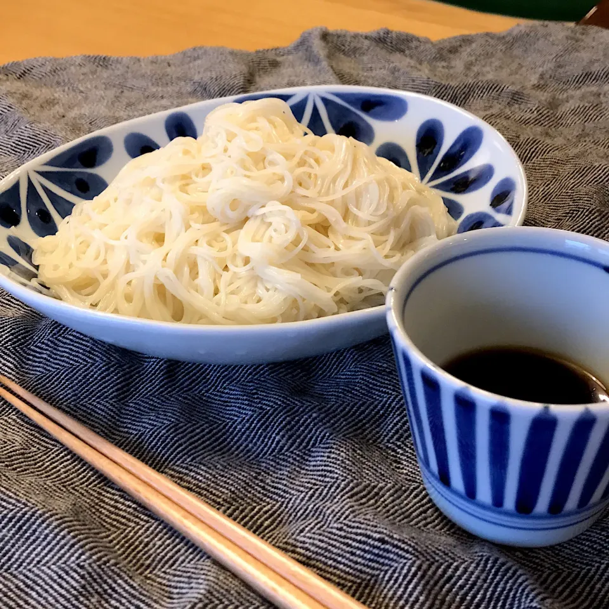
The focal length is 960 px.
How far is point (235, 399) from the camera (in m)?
0.354
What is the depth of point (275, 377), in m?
0.360
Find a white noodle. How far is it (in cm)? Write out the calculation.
Position in the image: (243, 225)
Edge pixels: (33, 254), (443, 203)
Size in pixels = sqrt((443 - 33)^2 + (254 - 203)^2) = 413 px
Physical size: about 16.0 cm
Depth = focal length * physical size / size in pixels = 960 * 16.0 / 413 = 37.2 cm
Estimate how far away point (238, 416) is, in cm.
34.8
